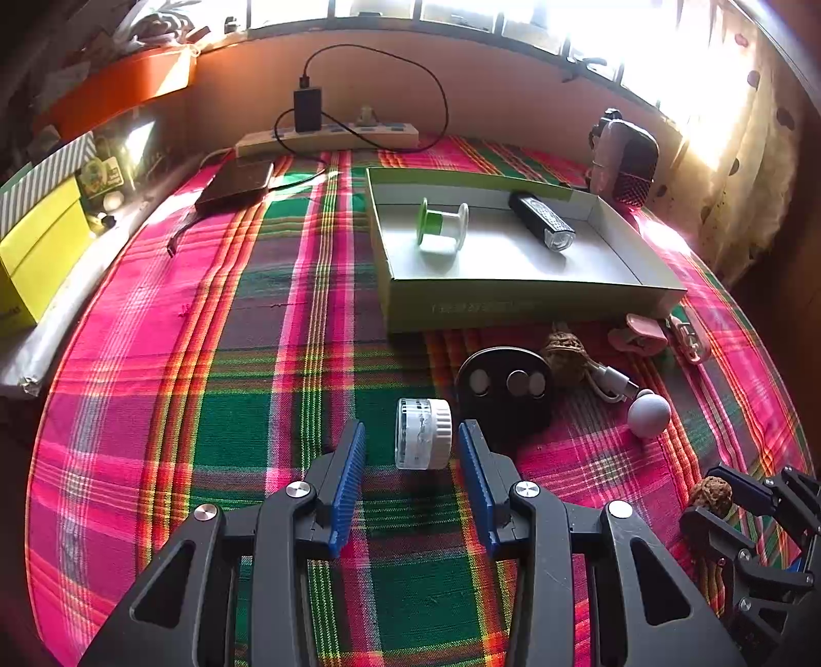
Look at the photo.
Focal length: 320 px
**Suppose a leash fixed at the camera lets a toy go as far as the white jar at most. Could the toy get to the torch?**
No

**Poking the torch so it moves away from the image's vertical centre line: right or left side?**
Left

